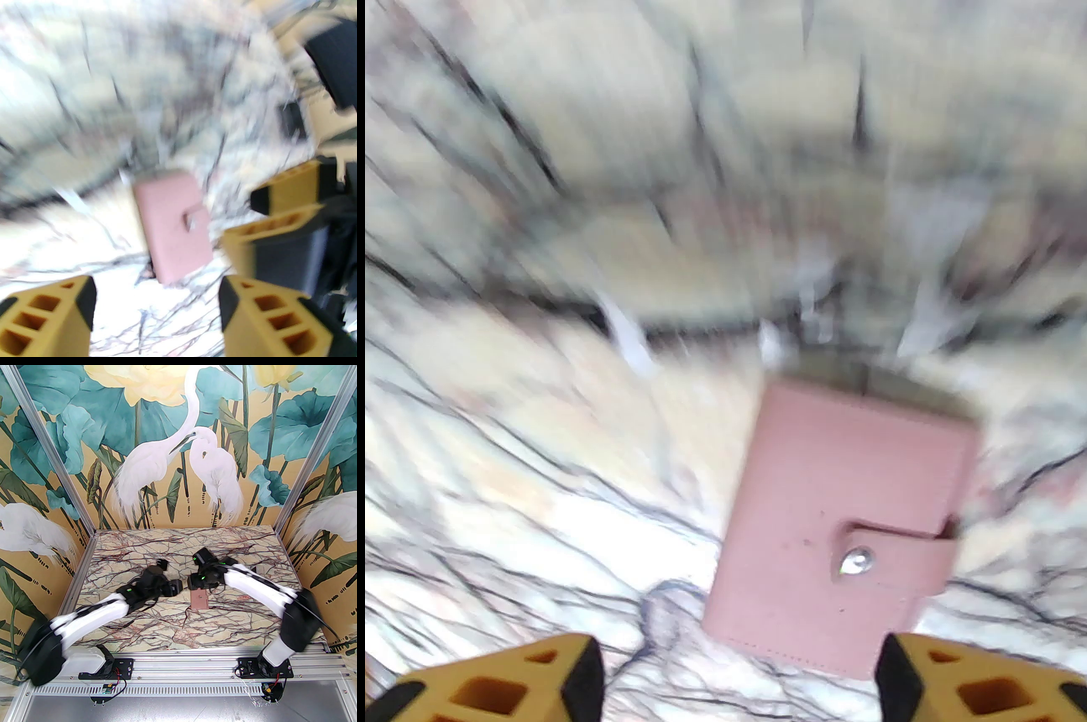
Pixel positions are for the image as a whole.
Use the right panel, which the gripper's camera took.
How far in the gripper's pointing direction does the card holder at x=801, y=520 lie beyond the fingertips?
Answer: 9.0cm
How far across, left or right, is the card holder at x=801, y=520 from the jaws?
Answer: right 1.7cm
